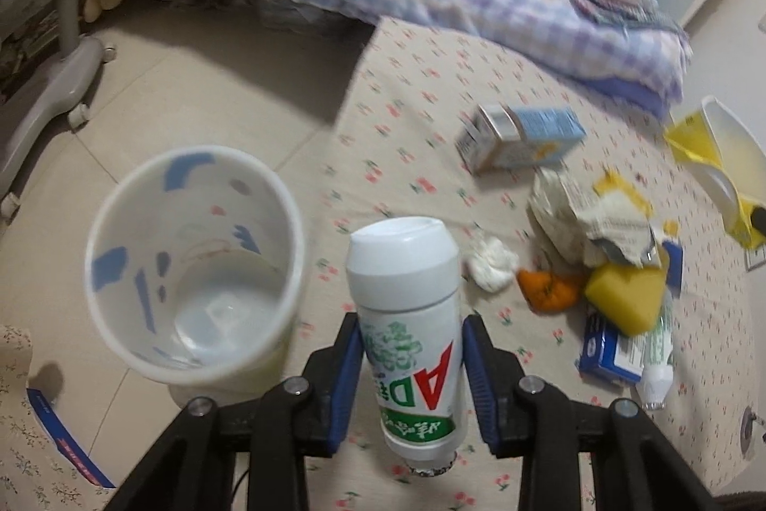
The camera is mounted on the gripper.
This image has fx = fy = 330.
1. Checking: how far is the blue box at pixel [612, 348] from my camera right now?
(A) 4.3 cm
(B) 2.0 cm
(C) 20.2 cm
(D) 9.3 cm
C
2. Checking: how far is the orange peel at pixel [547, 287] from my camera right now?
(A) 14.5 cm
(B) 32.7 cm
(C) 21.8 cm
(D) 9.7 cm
C
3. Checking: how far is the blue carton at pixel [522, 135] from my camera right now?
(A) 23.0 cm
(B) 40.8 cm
A
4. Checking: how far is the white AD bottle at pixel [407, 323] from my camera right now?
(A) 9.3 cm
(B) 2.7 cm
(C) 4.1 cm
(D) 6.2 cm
A
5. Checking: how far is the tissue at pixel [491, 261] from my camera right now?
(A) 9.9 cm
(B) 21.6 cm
B
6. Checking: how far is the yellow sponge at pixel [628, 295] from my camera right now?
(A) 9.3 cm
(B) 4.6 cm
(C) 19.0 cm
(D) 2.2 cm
C
